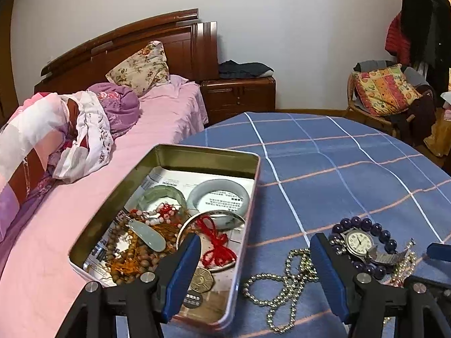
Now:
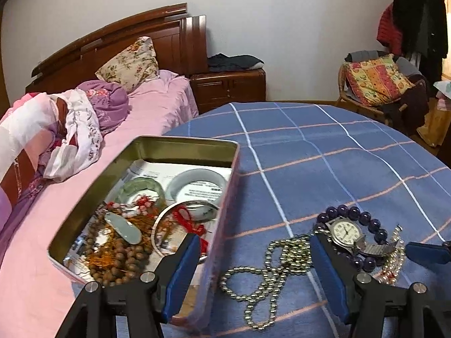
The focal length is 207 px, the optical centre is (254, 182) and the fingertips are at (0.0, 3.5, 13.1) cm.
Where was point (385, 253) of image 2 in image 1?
[394, 261]
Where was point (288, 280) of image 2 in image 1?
[307, 287]
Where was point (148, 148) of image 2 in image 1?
[166, 156]
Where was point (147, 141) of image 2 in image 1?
[166, 149]
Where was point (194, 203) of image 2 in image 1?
[217, 213]
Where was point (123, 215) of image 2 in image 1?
[146, 223]
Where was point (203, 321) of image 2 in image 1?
[230, 325]
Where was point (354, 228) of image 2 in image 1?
[367, 238]
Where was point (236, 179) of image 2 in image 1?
[256, 190]
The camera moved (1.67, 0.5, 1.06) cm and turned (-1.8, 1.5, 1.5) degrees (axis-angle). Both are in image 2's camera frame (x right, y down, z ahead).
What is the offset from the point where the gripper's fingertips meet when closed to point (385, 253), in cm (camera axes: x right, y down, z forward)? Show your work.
In image 1: (394, 261)
Lens distortion: too large to triangulate
Depth by eye ≈ 15.5 cm
Right of the camera ≈ 12.1 cm
Down from the camera ≈ 6.5 cm
From the fingertips = (right, down, depth) − fingertips = (12.1, 6.5, 15.5) − (0.0, 3.5, 13.1) = (12.1, 3.0, 2.4) cm
Would the fingertips close on that exact spot? no
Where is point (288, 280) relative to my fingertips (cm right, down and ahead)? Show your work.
In image 1: (307, 287)
Lens distortion: too large to triangulate
Depth by eye ≈ 16.2 cm
Right of the camera ≈ 3.0 cm
Down from the camera ≈ 8.4 cm
From the fingertips = (right, down, depth) − fingertips = (3.0, 8.4, 16.2) − (0.0, 3.5, 13.1) = (3.0, 4.9, 3.1) cm
Would the fingertips close on that exact spot? no
